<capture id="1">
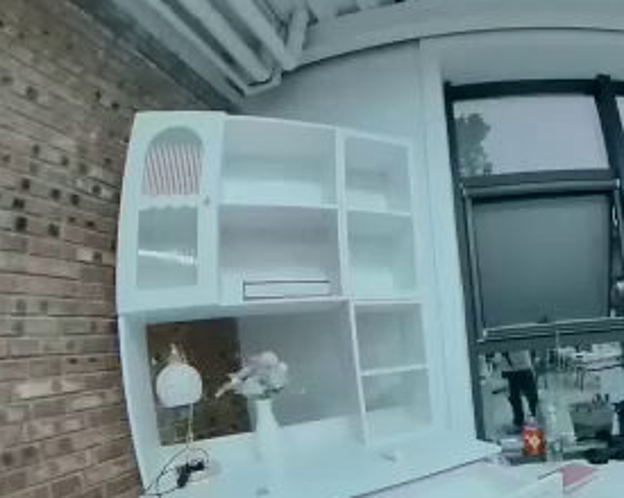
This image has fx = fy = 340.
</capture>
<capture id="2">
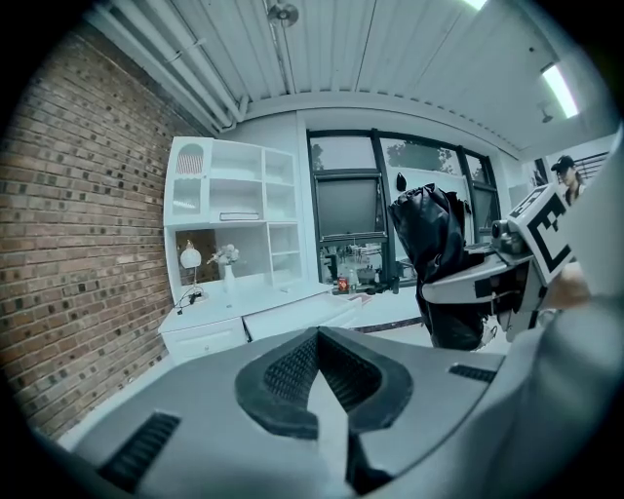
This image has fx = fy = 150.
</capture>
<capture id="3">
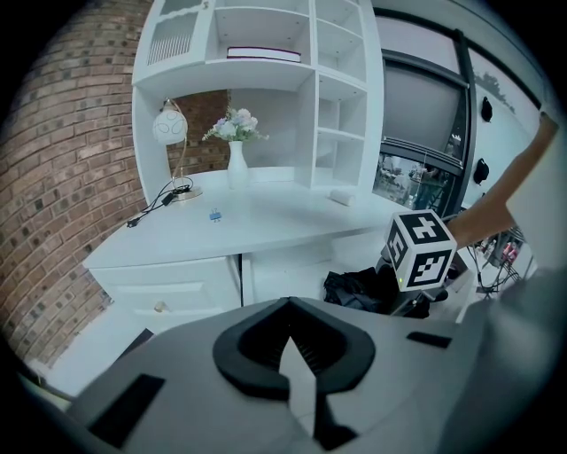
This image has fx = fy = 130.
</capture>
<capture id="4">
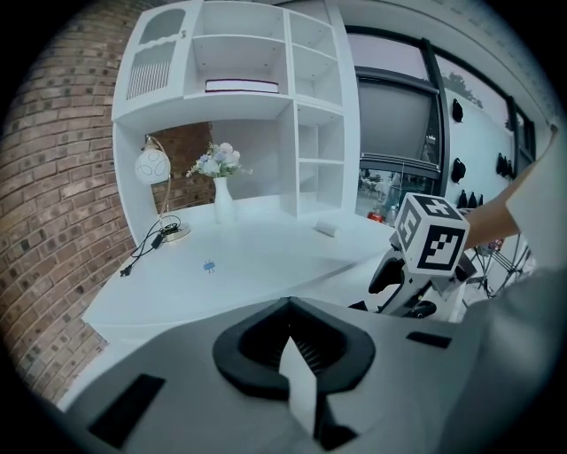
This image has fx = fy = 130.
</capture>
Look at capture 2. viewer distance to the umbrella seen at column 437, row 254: 0.4 feet
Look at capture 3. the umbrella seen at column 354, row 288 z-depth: 0.7 feet
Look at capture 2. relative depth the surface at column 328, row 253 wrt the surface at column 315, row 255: 1.3 feet
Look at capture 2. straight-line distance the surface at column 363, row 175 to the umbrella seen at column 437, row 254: 6.0 feet
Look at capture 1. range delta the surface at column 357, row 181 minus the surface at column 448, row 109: -1.3 feet
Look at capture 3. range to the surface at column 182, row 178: 1.9 feet
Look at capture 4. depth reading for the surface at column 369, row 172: 3.4 feet
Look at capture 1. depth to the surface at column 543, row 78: 5.6 feet
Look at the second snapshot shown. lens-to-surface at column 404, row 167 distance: 5.5 feet
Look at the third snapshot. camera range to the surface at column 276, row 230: 0.8 feet
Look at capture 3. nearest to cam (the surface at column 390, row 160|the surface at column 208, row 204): The surface at column 208, row 204
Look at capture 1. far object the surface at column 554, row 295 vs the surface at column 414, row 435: The surface at column 554, row 295
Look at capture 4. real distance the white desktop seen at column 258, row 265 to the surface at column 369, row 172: 4.2 feet
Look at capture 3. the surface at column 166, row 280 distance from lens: 0.6 feet
